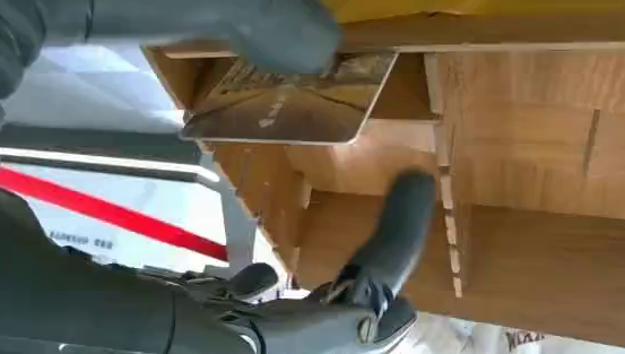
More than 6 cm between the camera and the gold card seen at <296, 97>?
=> yes
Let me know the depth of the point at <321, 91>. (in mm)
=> About 137 mm from the camera.
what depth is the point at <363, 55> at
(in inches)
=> 5.6 in, roughly.
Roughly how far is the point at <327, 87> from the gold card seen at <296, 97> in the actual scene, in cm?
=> It's about 0.9 cm.
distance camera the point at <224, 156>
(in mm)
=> Approximately 224 mm.
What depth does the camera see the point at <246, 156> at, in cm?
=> It's about 24.1 cm away.
